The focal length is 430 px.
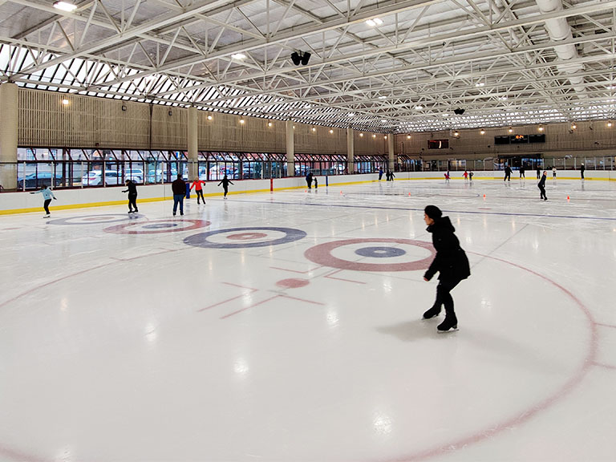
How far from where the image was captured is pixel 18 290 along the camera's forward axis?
6.39 m

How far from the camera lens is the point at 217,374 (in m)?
3.51

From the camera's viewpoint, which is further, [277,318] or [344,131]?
[344,131]

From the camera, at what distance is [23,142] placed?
26.9 metres

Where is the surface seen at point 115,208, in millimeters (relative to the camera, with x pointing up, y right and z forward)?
(1018, -8849, 20361)

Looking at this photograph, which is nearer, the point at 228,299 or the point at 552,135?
the point at 228,299

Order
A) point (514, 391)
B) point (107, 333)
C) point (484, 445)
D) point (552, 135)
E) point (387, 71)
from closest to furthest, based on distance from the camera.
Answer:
point (484, 445) → point (514, 391) → point (107, 333) → point (387, 71) → point (552, 135)

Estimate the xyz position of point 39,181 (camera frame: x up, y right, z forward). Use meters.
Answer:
(2.99, -16.16, 26.99)

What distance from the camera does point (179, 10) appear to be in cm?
1315

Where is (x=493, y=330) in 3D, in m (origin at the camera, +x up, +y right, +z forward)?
(-1.01, 1.90, 4.27)

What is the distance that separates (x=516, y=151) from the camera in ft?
173

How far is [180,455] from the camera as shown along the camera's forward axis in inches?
97.7

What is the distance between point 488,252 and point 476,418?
20.2ft

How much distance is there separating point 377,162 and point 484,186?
24356 millimetres

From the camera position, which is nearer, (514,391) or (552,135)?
(514,391)

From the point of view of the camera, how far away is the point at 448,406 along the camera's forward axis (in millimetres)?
2891

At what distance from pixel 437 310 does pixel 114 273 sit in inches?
209

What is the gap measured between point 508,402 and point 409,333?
1.43 metres

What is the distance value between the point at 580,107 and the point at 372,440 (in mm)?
49377

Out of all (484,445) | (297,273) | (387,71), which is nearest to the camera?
(484,445)

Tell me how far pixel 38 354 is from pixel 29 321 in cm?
121

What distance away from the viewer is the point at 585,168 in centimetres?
4041

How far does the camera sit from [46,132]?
27.7 meters
